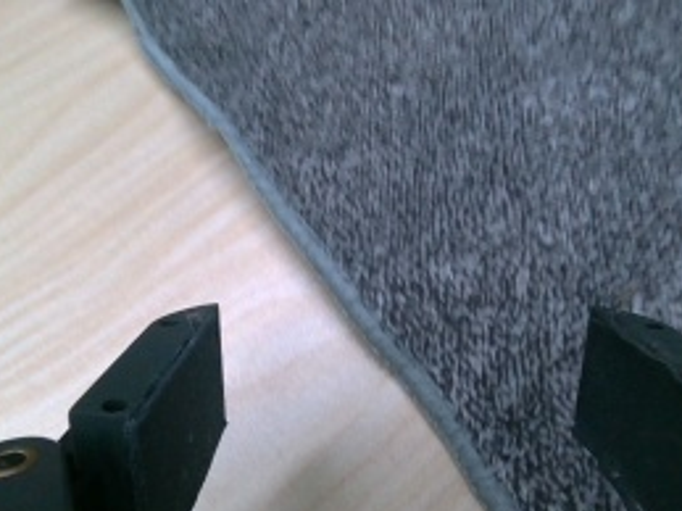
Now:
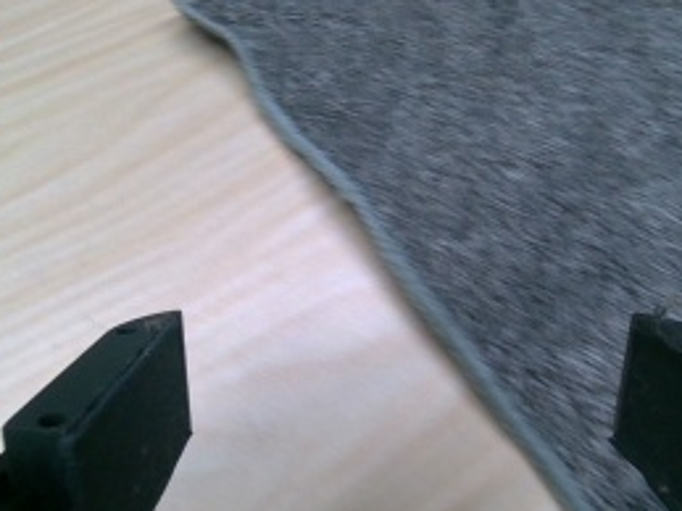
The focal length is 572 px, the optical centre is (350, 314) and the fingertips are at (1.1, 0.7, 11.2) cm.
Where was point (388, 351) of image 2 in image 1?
[308, 368]
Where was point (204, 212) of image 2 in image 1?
[103, 232]
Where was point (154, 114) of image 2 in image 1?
[50, 132]
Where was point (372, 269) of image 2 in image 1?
[290, 274]
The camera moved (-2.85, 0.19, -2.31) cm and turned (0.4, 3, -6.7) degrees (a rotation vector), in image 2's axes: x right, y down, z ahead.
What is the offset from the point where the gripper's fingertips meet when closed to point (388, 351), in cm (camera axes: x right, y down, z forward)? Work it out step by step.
Same point in image 1: (308, 368)
Lens distortion: small
Without the rotation = (308, 368) rotated by (-0.4, -3, 6.7) degrees = (271, 365)
Disparity in x = 271 - 388 = -117 px
Pixels from centre = 271 - 350 = -79 px
Depth = (focal length * move right - pixels from centre * move ahead) / disparity = (572 * (-2.85) - (-79) * (-2.31)) / (-117) = (-1630.2 - 182.49) / (-117) = -1812.69 / (-117) = 15.5 cm
Right of the camera = (x - centre x) * depth / focal length = (388 - 350) * 15.5 / 572 = 1.0 cm
Down from the camera = (y - centre y) * depth / focal length = (351 - 314) * 15.5 / 572 = 1.0 cm
From the fingertips = (right, down, depth) - fingertips = (1.0, 1.0, 15.5) - (1.1, 0.7, 11.2) = (-0.1, 0.3, 4.3) cm
If I closed now, would that point be between the fingertips? no
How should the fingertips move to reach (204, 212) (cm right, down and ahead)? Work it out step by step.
Same point in image 1: (103, 232)
Lens distortion: small
Without the rotation = (103, 232) rotated by (-0.4, -3, 6.7) degrees = (78, 203)
Disparity in x = 78 - 204 = -126 px
Pixels from centre = 78 - 350 = -272 px
Depth = (focal length * move right - pixels from centre * move ahead) / disparity = (572 * (-2.85) - (-272) * (-2.31)) / (-126) = (-1630.2 - 628.32) / (-126) = -2258.52 / (-126) = 17.9 cm
Right of the camera = (x - centre x) * depth / focal length = (204 - 350) * 17.9 / 572 = -4.6 cm
Down from the camera = (y - centre y) * depth / focal length = (212 - 314) * 17.9 / 572 = -3.2 cm
From the fingertips = (right, down, depth) - fingertips = (-4.6, -3.2, 17.9) - (1.1, 0.7, 11.2) = (-5.7, -3.9, 6.7) cm
If I closed now, would that point be between the fingertips? no
